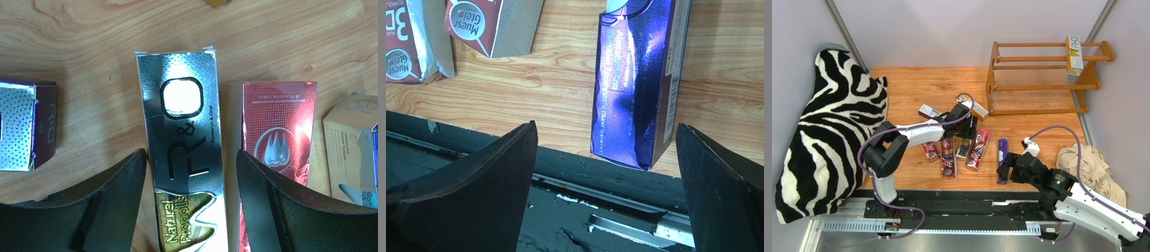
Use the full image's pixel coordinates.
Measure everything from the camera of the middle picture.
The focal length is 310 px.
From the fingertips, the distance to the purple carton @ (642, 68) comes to 1.5 inches.
